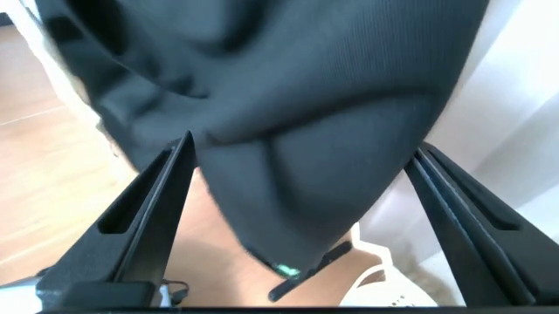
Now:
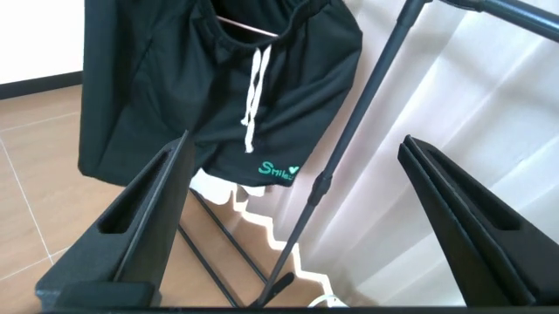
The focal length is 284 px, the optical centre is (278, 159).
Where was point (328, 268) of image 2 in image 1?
[390, 240]
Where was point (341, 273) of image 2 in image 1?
[405, 247]
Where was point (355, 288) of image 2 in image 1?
[418, 264]
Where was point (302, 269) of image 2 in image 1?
[361, 239]
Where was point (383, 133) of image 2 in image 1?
[464, 79]
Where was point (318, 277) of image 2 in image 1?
[378, 250]
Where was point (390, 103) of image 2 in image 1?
[476, 39]
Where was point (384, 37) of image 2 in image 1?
out of view
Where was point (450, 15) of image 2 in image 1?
out of view
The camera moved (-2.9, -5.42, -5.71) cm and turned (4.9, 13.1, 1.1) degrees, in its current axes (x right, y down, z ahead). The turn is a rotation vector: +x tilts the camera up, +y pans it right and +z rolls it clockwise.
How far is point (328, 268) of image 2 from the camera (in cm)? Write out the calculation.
Same point in image 1: (390, 240)
Lens distortion: small
Corrected for the turn = (390, 240) rotated by (-4.9, -13.1, -1.1) degrees = (324, 260)
Disparity in y = 260 - 268 = -8 px, too small to triangulate
Estimated depth: about 123.4 cm
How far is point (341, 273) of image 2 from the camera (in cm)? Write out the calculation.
Same point in image 1: (405, 247)
Lens distortion: small
Corrected for the turn = (405, 247) rotated by (-4.9, -13.1, -1.1) degrees = (337, 265)
Disparity in y = 265 - 273 = -8 px, too small to triangulate
Estimated depth: about 118.6 cm
